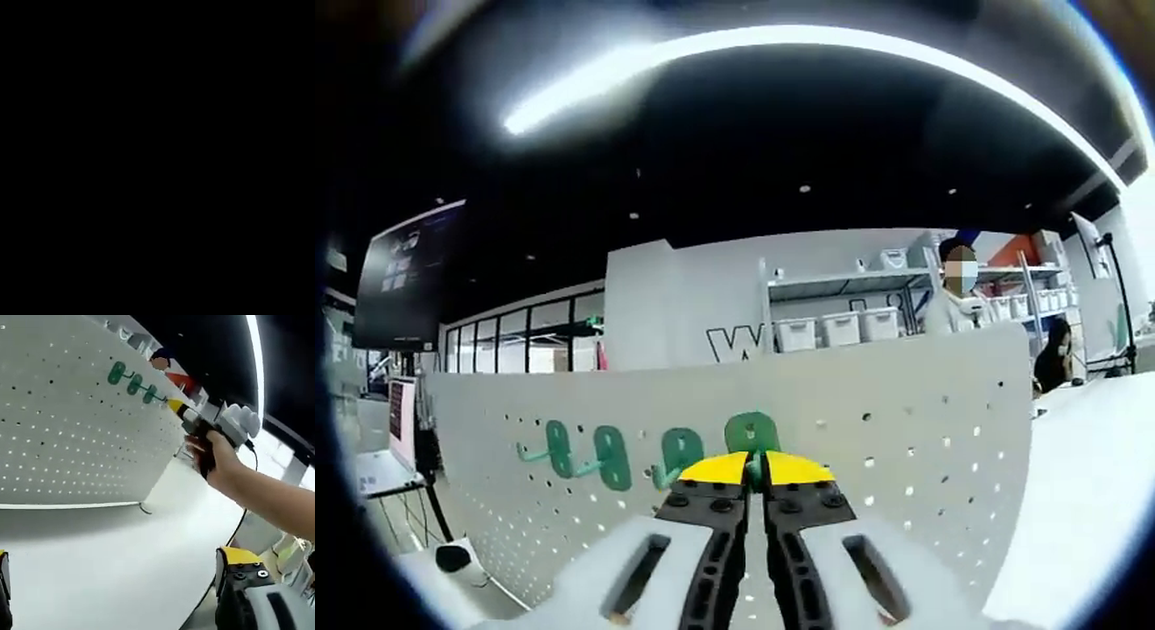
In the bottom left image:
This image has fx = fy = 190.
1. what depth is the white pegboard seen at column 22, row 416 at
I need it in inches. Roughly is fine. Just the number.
8
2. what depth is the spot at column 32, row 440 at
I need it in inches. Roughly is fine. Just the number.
10
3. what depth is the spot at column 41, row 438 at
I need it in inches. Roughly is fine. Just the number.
10
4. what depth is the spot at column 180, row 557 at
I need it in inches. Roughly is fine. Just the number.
19
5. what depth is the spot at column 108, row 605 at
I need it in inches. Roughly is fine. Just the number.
10
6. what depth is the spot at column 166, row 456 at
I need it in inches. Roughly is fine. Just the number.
23
